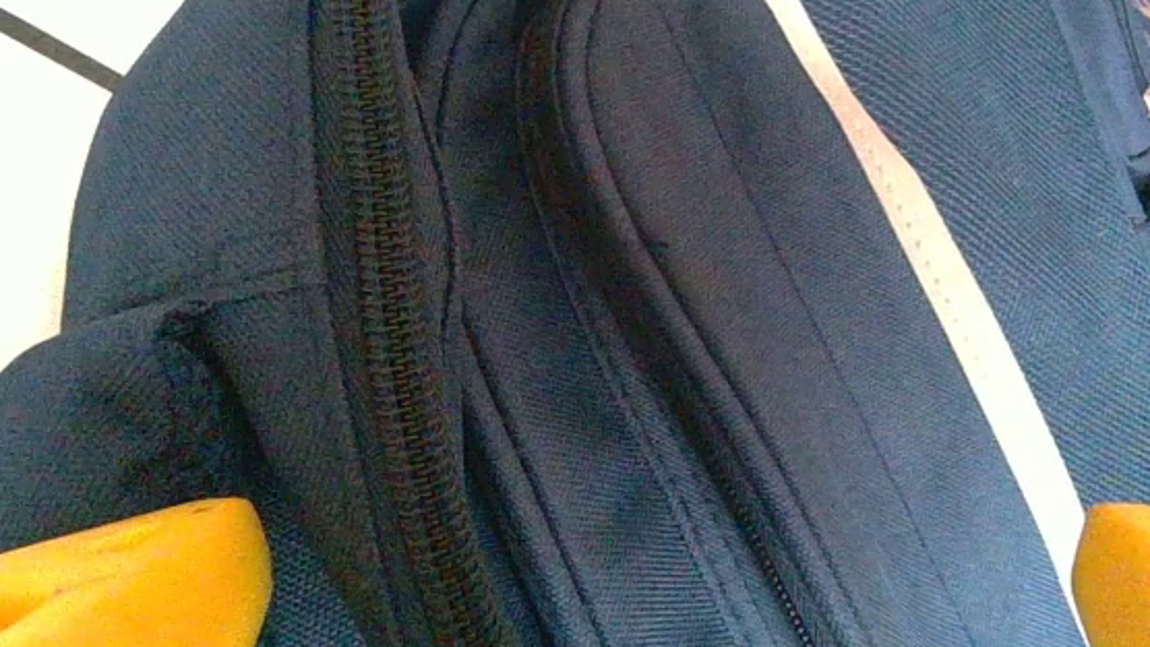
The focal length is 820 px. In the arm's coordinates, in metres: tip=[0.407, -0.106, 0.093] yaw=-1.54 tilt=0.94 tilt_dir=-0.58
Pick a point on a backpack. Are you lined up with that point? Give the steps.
Backpack: pixel (706, 189)
Spot straight below the gripper: (519, 525)
Error right in the picture ≈ 0.023 m
Error up in the picture ≈ 0.053 m
Picture right, in the arm's axes = (cos(yaw), sin(yaw)) = (cos(-1.54), sin(-1.54)) = (0.031, -1.000)
Picture up, in the arm's axes = (-sin(yaw), cos(yaw)) = (1.000, 0.031)
Move = error right × picture right + error up × picture up = 0.023 × (0.031, -1.000) + 0.053 × (1.000, 0.031) = (0.054, -0.021) m
New position = tip + move = (0.407, -0.106) + (0.054, -0.021) = (0.461, -0.127) m
Distance to move = √(0.054² + (-0.021)²) = 0.058 m
Lined up (within 0.02 m)? 0.058 ≥ 0.02, so no
